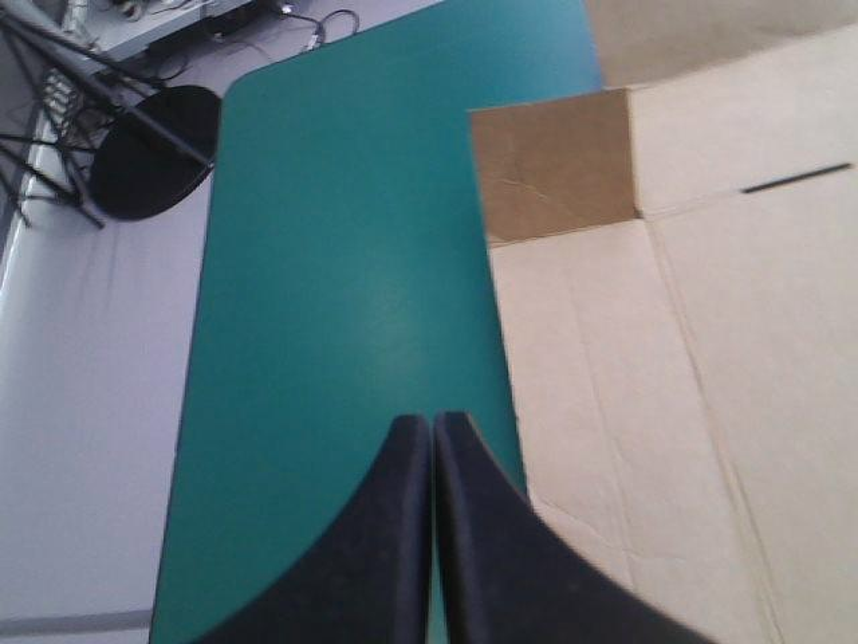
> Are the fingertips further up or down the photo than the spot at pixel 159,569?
up
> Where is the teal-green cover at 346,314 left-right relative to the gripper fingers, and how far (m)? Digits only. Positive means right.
-0.055
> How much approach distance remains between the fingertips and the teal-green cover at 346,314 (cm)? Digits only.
34.7
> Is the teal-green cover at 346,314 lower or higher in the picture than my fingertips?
higher
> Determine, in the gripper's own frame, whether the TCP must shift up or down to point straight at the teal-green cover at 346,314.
down
